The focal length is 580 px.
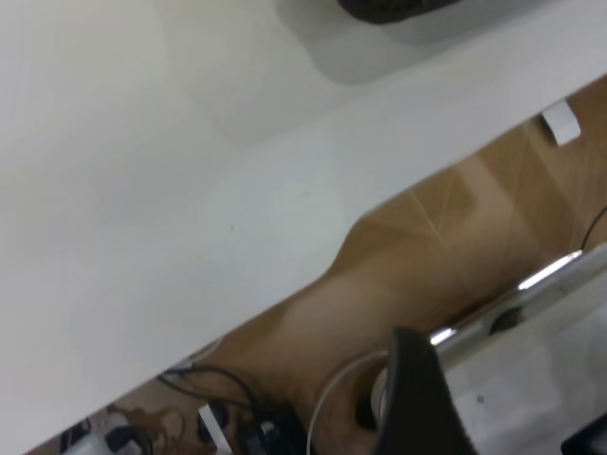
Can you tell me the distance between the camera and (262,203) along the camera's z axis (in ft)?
1.446

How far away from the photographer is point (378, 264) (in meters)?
1.275

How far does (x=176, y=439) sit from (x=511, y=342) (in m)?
0.675

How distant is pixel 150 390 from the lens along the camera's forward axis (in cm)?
116.7

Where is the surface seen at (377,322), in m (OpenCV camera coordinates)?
(0.148, 0.192, 1.261)

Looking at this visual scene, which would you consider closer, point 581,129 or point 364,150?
point 364,150

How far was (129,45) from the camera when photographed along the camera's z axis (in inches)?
17.72

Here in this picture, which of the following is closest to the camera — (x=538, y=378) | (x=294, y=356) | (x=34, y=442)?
(x=34, y=442)

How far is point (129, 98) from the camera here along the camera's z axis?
1.461 ft

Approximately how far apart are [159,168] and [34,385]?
0.178 meters

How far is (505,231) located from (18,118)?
110.2cm

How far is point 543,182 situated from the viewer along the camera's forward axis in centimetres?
134.0

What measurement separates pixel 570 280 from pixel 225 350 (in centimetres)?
69.1

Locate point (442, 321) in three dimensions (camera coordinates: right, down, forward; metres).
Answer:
(0.290, 0.192, 1.277)

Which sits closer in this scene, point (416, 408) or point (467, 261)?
point (416, 408)

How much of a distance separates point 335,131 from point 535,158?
1.027 meters

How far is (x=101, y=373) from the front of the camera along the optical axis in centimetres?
41.8

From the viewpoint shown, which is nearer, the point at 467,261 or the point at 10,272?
the point at 10,272

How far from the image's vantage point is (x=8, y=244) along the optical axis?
0.427 meters

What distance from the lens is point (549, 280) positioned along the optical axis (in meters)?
1.133

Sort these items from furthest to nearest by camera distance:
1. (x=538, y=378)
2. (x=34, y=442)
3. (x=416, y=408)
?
(x=538, y=378), (x=34, y=442), (x=416, y=408)

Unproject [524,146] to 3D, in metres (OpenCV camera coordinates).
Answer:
(0.494, -0.203, 1.346)

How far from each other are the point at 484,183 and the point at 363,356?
47.9 cm
